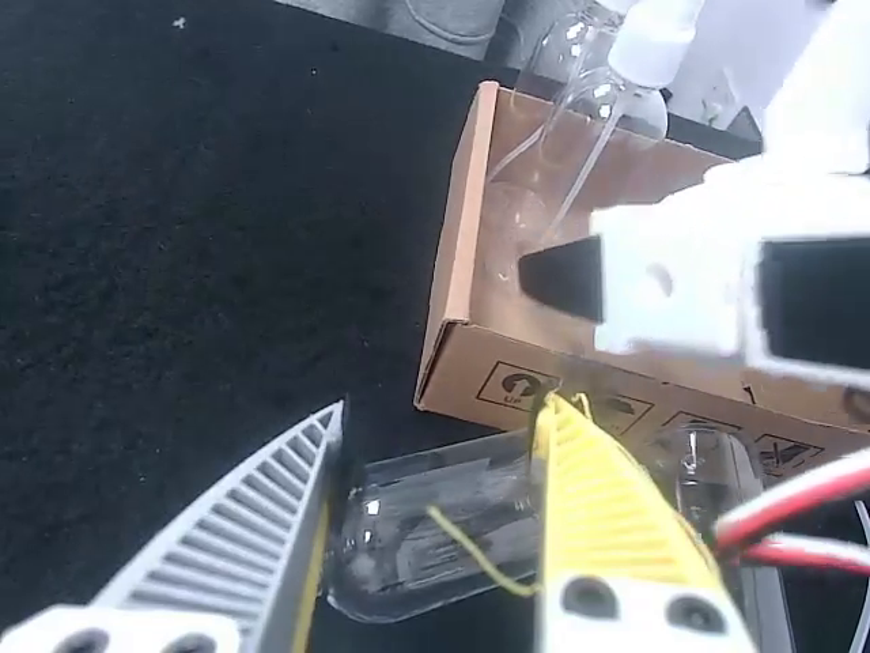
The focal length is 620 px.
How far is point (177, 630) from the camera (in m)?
0.066
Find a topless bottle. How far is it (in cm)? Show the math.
Location: (437, 532)
Endpoints: (412, 453), (446, 604)
Span in the image = √((446 − 412)² + (604 − 453)²) = 155 px
Actual span ≈ 4.2 cm
Depth = focal length × actual span ÷ span in the image = 620 × 4.2 ÷ 155 = 16.8 cm
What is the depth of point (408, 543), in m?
0.160
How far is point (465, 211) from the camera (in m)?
0.226
